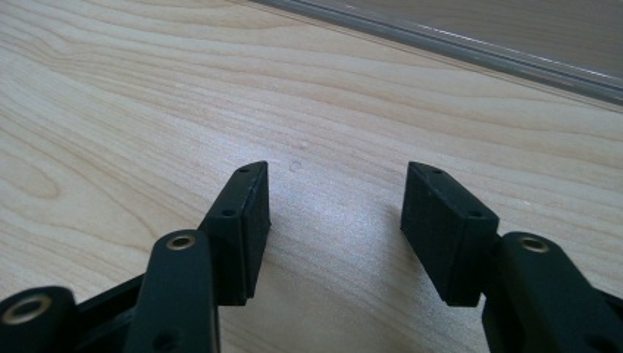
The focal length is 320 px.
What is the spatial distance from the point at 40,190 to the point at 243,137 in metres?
0.079

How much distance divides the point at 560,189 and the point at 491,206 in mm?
30

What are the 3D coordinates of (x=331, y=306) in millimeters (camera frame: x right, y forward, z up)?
(7, 102, -42)

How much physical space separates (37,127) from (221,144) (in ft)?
0.260

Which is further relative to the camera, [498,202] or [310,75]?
[310,75]

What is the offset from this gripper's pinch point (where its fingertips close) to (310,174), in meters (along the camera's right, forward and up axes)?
(-0.009, 0.012, 0.007)

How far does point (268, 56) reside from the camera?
15.4 cm

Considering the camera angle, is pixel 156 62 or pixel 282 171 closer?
pixel 282 171

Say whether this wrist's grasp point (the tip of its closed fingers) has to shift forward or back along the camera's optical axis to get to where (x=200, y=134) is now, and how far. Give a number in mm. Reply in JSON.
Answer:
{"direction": "forward", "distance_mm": 20}

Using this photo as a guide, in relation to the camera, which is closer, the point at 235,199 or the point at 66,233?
the point at 235,199

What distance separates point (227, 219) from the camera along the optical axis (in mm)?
68

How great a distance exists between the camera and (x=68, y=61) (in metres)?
0.152

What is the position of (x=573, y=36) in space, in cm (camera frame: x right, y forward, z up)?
(13.3, 16.1, 7.1)

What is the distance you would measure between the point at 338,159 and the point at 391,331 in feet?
0.209

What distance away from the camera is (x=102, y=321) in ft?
0.198

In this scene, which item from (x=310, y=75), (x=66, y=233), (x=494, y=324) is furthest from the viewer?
(x=310, y=75)

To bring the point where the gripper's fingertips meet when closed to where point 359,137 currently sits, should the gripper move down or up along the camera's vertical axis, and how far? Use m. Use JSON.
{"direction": "up", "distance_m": 0.023}

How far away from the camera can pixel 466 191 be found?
3.07 inches

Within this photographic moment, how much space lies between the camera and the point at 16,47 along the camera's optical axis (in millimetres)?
157

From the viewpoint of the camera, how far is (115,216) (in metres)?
0.116

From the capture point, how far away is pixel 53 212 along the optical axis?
4.57 inches

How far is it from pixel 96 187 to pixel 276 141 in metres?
0.071

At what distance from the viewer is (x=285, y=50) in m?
0.156

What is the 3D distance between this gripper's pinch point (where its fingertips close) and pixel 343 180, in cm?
1.3

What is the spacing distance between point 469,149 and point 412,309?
0.069m

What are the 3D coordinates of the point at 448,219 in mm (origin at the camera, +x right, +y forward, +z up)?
(31, 72, -10)

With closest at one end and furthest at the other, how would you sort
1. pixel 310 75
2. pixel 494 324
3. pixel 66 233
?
pixel 494 324 → pixel 66 233 → pixel 310 75
